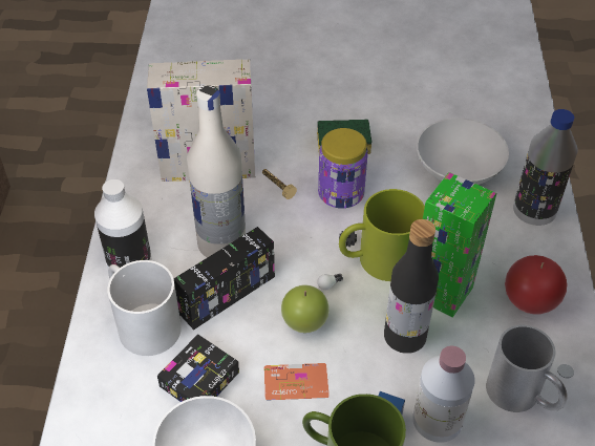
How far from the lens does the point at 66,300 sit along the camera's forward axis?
86.66 inches

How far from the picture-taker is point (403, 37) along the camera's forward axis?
67.56 inches

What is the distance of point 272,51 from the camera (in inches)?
66.45

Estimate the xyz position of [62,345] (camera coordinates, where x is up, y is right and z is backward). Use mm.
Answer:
(-294, -563, -2114)

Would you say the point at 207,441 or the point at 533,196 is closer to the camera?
the point at 207,441

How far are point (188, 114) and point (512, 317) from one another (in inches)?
22.19

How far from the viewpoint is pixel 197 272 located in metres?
1.234

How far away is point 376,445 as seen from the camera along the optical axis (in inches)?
45.39

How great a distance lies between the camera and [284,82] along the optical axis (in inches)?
64.16

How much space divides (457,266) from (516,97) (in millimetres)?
515

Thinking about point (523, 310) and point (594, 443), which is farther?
point (523, 310)

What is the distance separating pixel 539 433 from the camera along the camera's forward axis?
1.171m

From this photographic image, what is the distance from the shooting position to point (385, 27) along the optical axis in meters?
1.736

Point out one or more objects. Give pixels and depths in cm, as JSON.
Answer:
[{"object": "box", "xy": [225, 277], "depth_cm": 124.3}, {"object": "bottle", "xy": [412, 292], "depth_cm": 114.5}, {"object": "mug", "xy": [388, 218], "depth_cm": 135.5}, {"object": "bowl", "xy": [462, 149], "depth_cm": 150.7}]

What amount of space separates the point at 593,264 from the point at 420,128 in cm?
94.7

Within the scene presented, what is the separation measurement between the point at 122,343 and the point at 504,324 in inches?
21.33

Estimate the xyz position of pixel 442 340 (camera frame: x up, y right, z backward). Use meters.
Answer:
(-0.165, 0.203, -1.264)

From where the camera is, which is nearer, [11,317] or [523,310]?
[523,310]
